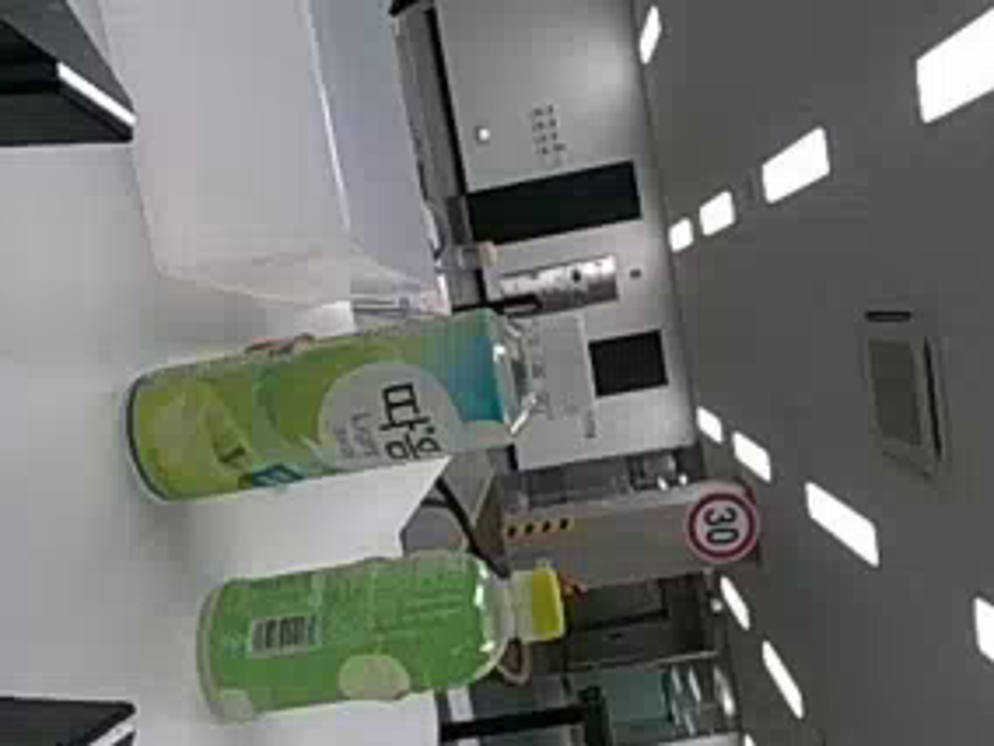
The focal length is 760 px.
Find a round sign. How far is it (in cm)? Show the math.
Position in the image: (719, 527)
Edge pixels: (687, 528), (757, 528)
Apparent size = 757 - 687 = 70 px
True size ≈ 44.9 cm
Depth = focal length · true size / apparent size = 760 · 44.9 / 70 = 487.5 cm
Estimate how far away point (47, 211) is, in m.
0.327
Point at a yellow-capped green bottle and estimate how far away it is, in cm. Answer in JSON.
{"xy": [351, 635], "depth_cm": 34.8}
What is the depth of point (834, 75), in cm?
425.0
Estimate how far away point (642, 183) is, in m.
10.714
